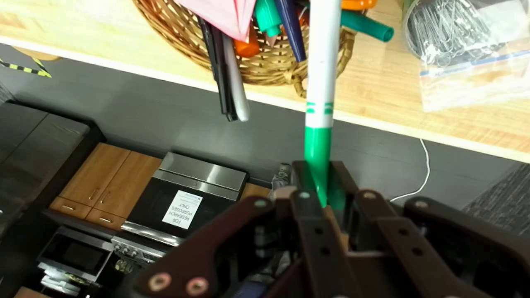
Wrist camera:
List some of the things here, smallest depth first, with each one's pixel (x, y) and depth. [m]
1. green marker: [359, 22]; 0.178 m
2. dark blue pen: [285, 22]; 0.187 m
3. green marker: [267, 15]; 0.188 m
4. black pen: [212, 37]; 0.226 m
5. white pen: [241, 104]; 0.236 m
6. orange marker: [243, 49]; 0.239 m
7. wicker basket: [277, 65]; 0.242 m
8. black pen: [231, 115]; 0.245 m
9. clear plastic bag: [471, 52]; 0.246 m
10. microwave: [81, 255]; 2.357 m
11. stainless steel oven: [185, 193]; 2.417 m

